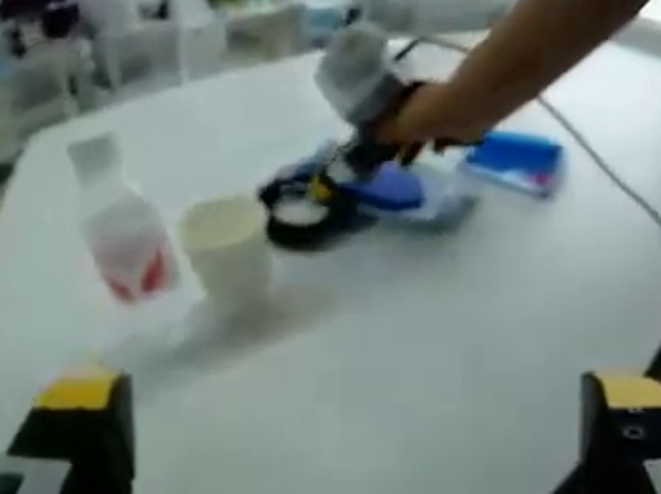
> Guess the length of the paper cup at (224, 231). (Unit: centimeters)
9.3
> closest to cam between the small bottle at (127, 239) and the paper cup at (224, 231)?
small bottle
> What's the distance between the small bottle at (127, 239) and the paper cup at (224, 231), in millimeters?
79
